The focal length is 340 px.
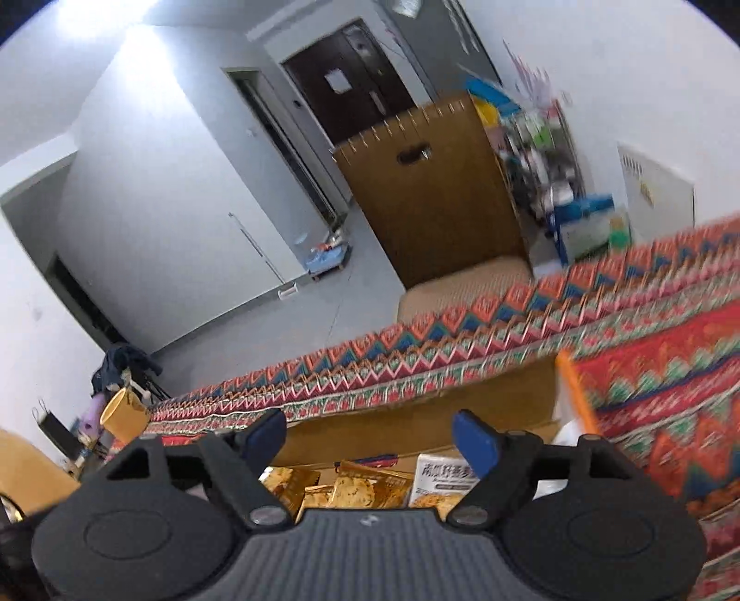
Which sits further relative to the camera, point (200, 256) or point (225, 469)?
point (200, 256)

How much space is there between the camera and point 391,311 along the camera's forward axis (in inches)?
73.24

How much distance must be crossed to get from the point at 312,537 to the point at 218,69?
3.537 m

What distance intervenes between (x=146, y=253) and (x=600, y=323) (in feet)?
11.471

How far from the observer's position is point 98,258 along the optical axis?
281.3cm

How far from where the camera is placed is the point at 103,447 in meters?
1.606

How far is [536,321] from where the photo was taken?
285 millimetres

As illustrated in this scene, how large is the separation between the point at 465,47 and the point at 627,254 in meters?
2.519

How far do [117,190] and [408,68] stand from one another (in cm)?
345.8

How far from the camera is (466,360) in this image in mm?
299

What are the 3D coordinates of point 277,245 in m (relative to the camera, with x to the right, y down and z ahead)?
(-0.740, -0.695, 2.576)

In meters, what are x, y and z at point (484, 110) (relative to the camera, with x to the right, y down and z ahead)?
(0.707, -1.411, 1.756)

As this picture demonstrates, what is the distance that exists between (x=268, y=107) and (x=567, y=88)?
3.118 meters

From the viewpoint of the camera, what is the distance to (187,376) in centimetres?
273.2

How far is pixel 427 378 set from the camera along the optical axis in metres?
0.309

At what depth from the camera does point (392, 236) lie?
0.907 meters

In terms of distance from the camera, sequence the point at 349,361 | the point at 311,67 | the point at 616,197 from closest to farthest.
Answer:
the point at 349,361
the point at 616,197
the point at 311,67

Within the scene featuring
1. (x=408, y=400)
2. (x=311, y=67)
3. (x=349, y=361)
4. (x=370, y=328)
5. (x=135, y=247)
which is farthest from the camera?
(x=311, y=67)

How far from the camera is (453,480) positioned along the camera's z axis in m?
0.206

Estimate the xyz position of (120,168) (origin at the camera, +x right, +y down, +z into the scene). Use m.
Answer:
(-2.203, -1.454, 2.143)

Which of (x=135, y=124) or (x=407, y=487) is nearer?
(x=407, y=487)

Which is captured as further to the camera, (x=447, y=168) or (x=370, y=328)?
(x=370, y=328)

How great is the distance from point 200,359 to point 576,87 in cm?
326.8
